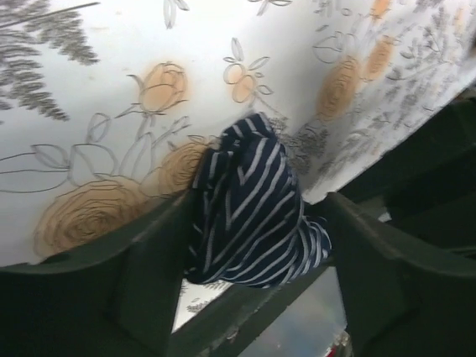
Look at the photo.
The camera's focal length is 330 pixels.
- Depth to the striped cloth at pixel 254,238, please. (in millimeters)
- It's 139 mm away.
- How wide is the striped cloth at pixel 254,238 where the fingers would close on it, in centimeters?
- I'd say 5.5 cm.
